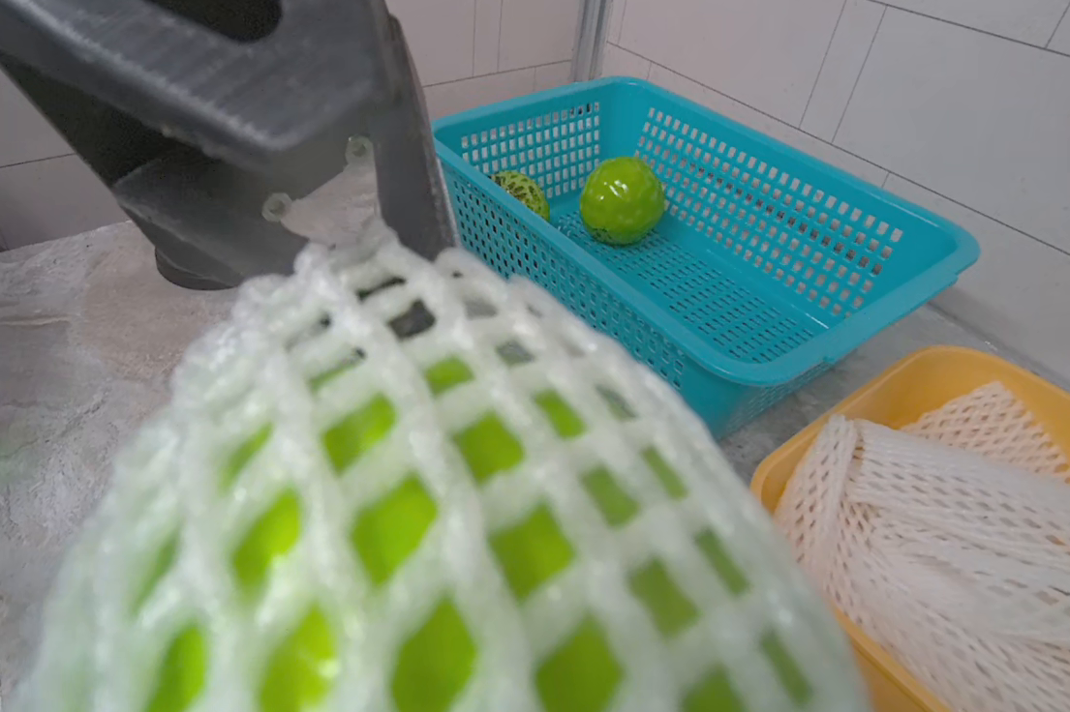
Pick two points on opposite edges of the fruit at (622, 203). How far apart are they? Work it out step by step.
Physical span ≈ 7.1 cm
Opposite edges: (592, 173), (650, 230)
Apparent span = sqrt((650 - 592)^2 + (230 - 173)^2) = 81 px
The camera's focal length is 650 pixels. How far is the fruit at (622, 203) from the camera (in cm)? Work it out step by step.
Depth = focal length * physical span / apparent span = 650 * 7.1 / 81 = 57.0 cm
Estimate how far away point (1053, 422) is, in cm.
39.8
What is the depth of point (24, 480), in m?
0.41
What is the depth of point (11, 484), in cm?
40.9
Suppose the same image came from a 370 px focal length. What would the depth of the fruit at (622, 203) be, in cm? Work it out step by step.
Depth = focal length * physical span / apparent span = 370 * 7.1 / 81 = 32.4 cm
